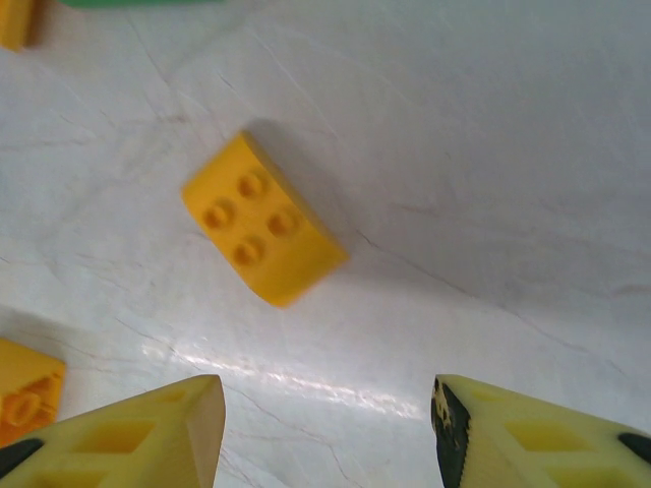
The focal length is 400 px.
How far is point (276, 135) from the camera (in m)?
0.151
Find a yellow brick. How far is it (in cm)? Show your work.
Position in the image: (245, 205)
Edge pixels: (209, 162), (310, 284)
Size in the image = √((310 − 209)² + (284 − 162)²) = 158 px
Actual size ≈ 5.7 cm
Depth = focal length × actual size ÷ size in the image = 400 × 5.7 ÷ 158 = 14.4 cm
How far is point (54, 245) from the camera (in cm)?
17.4
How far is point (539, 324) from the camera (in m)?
0.142
